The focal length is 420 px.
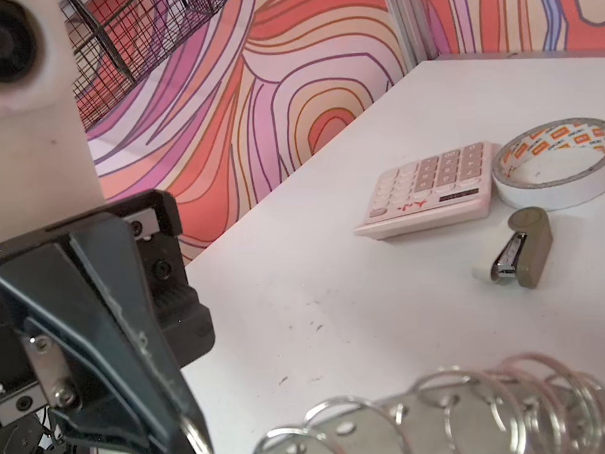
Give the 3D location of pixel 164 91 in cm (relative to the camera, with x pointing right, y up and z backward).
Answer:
(-21.5, 19.2, -63.3)

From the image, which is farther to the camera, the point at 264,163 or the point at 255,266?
the point at 264,163

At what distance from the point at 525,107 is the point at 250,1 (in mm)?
391

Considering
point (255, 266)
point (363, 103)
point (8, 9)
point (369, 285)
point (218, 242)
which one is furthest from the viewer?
point (363, 103)

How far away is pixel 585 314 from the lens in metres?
0.335

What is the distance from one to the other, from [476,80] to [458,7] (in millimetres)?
137

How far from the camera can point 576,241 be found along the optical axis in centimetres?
38.5

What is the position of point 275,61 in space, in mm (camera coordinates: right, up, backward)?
(-51, 242, -703)

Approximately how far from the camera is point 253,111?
0.707 metres

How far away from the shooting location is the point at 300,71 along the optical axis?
0.726 meters

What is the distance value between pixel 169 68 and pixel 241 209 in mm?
243

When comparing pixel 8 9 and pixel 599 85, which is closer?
pixel 8 9

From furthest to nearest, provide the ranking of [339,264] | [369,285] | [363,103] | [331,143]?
[363,103] > [331,143] > [339,264] > [369,285]

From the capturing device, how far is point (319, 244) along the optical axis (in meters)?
0.538

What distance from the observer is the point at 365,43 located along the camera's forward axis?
76.5 cm

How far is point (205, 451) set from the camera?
0.278 feet

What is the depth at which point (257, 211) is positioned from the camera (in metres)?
0.685

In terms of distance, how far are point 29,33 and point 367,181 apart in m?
0.513

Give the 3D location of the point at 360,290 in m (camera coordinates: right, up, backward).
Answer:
(0.055, -0.064, -0.448)

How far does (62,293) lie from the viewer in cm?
10.6

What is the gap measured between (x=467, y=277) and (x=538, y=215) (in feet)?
0.223

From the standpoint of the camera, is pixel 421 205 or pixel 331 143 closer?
pixel 421 205

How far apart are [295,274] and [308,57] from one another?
1.227 feet
